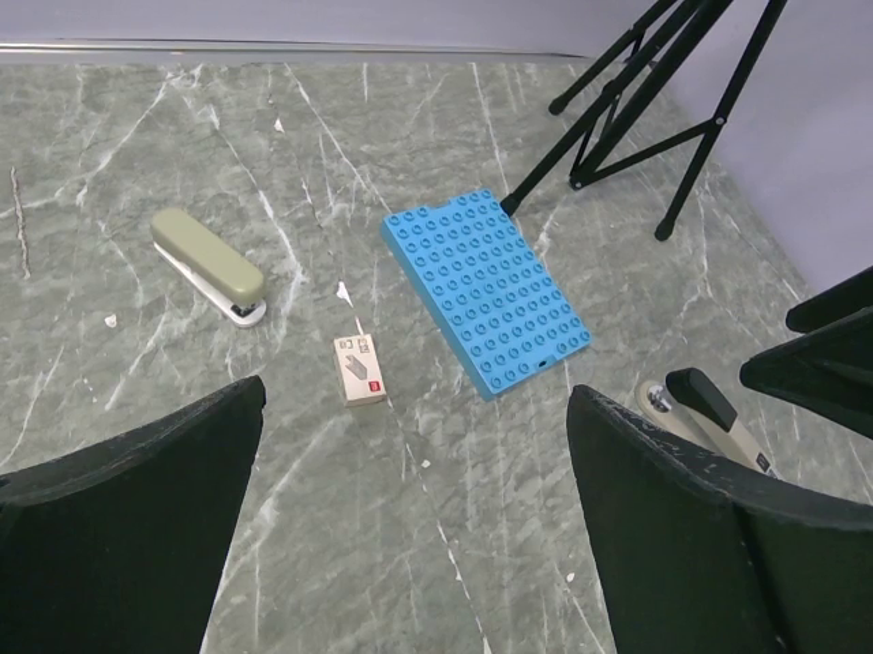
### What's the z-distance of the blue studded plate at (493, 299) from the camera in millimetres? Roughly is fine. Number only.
487

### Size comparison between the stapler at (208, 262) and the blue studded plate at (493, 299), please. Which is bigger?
blue studded plate

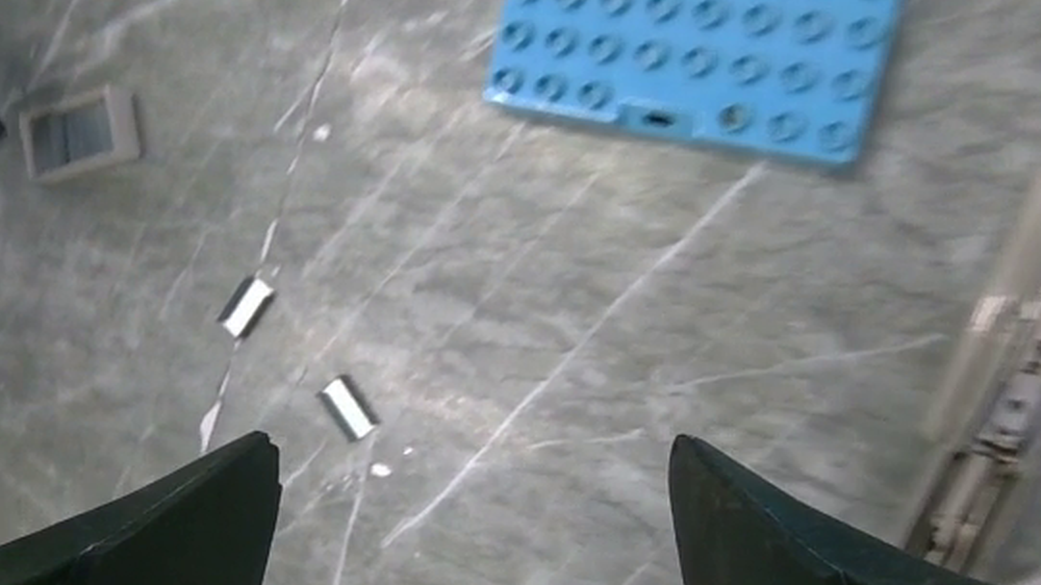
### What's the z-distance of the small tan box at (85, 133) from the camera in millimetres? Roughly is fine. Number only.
348

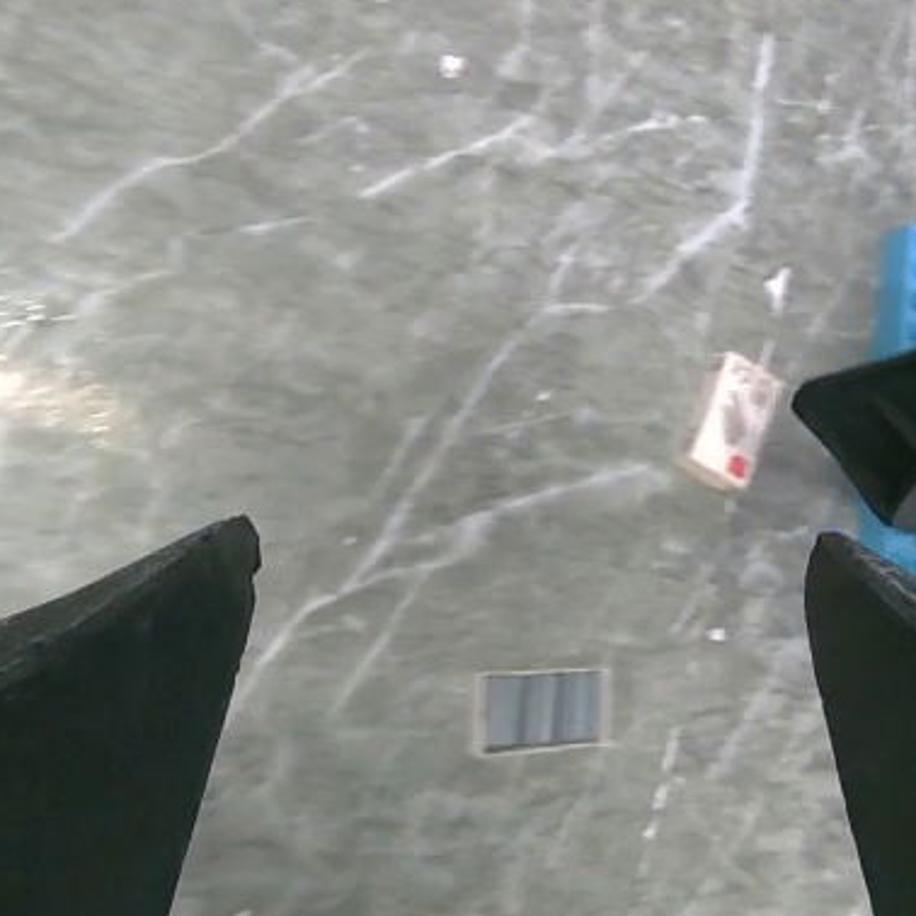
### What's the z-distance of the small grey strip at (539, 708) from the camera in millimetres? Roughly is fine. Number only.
363

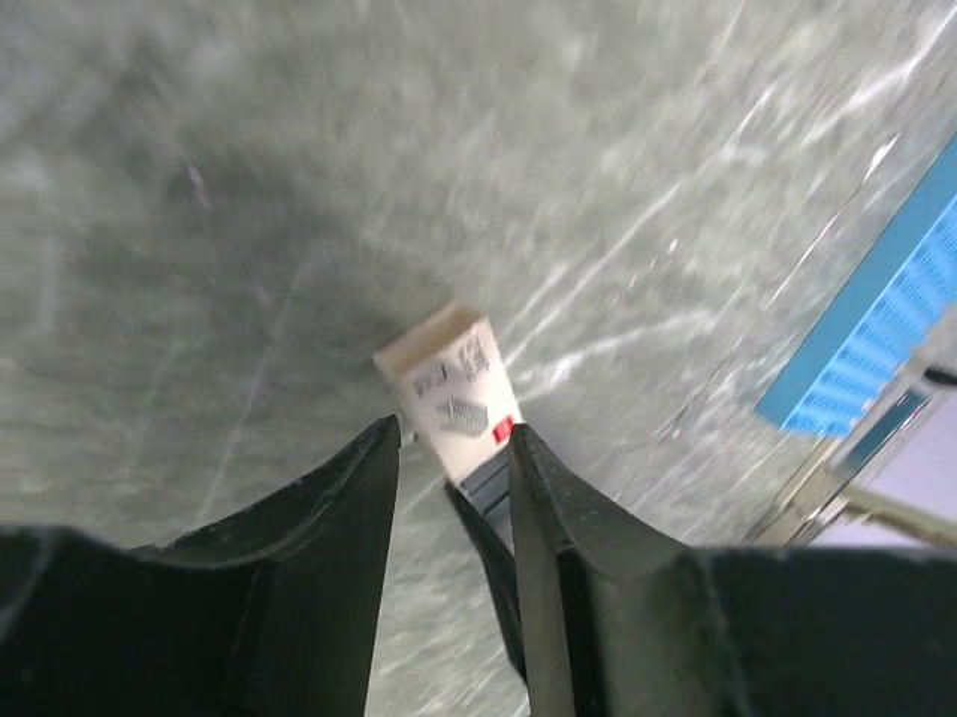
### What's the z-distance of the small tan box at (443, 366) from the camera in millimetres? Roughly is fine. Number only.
167

